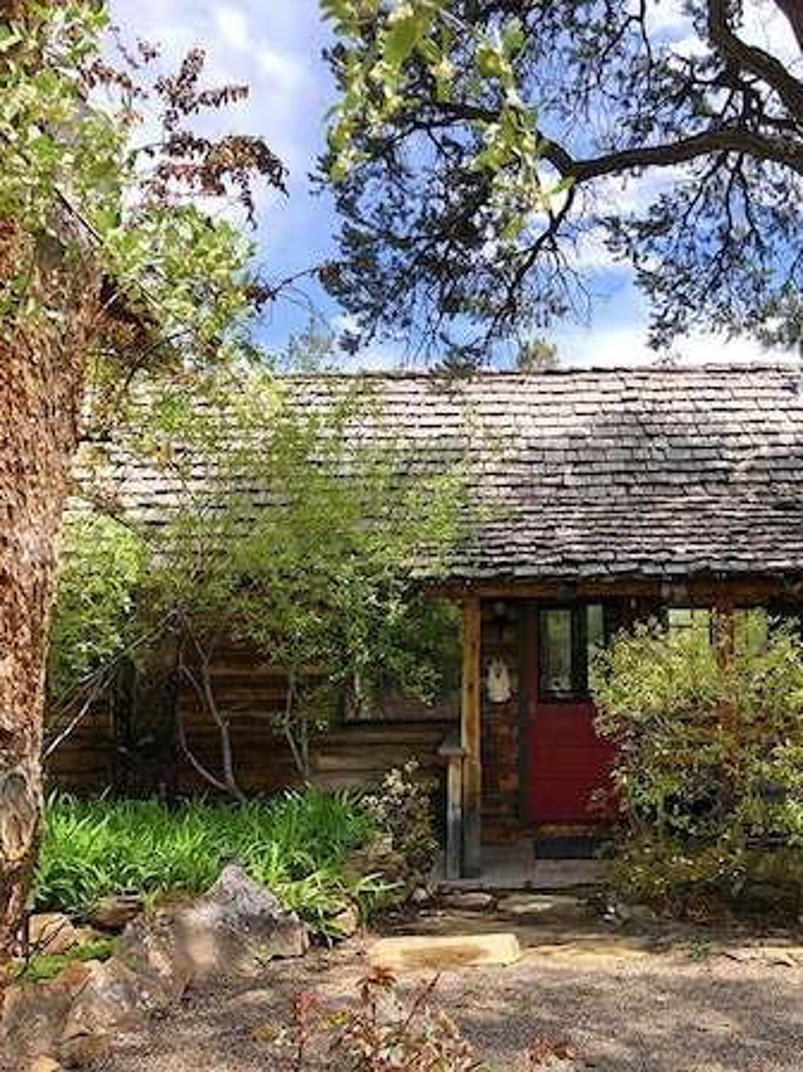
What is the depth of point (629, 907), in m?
7.04
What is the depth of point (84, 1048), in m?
4.14
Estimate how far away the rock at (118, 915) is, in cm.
605.9
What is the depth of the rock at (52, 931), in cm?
576.2
